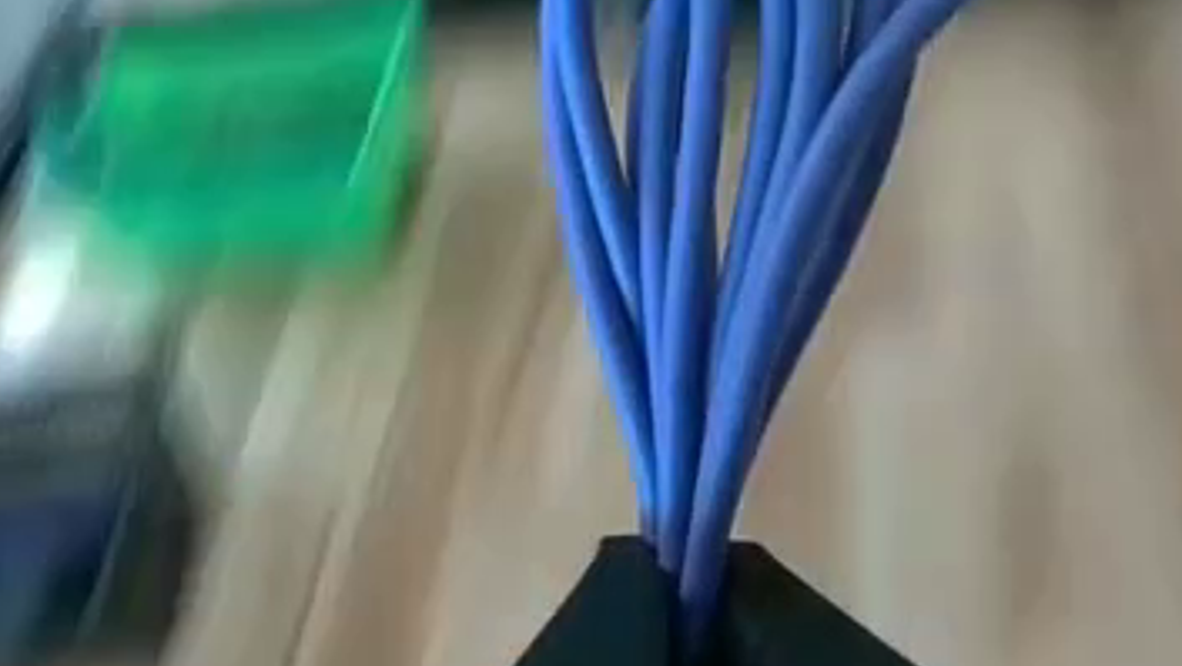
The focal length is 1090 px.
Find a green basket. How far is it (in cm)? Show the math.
Location: (236, 142)
Opposite edges: (41, 131), (422, 122)
Size in the image = √((422 − 41)² + (131 − 122)²) = 381 px
Real size ≈ 16.2 cm
Depth = focal length × real size / size in the image = 1090 × 16.2 / 381 = 46.3 cm
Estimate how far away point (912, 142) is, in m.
0.432
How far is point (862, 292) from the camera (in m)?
0.393
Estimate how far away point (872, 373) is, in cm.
37.0
